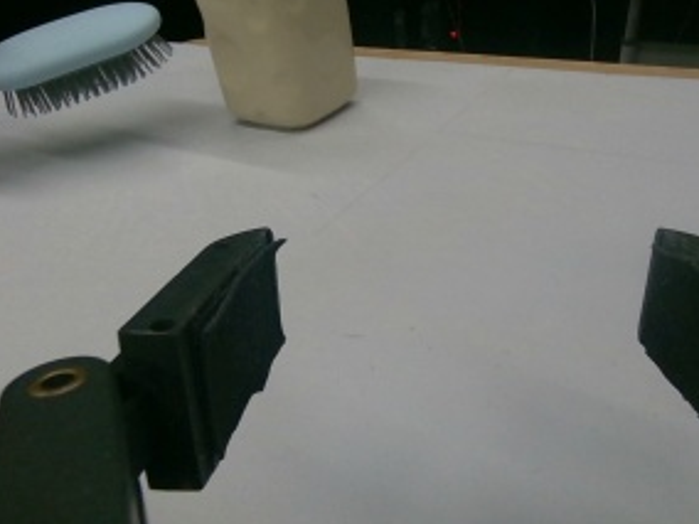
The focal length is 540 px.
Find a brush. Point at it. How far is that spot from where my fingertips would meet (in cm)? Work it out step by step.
Where the fingertips would meet: pixel (459, 279), depth ≈ 11.2 cm
Brush: pixel (94, 50), depth ≈ 33.3 cm
Forward = object depth − fingertip depth = 33.3 − 11.2 = 22.1 cm
Right of the fingertips ≈ -21.1 cm
Down from the fingertips ≈ -13.1 cm
Distance = √(forward² + right² + down²) = √(22.1² + (-21.1)² + (-13.1)²) = 33.2 cm
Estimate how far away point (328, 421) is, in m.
0.17
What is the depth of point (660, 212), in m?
0.25
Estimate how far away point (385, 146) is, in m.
0.34
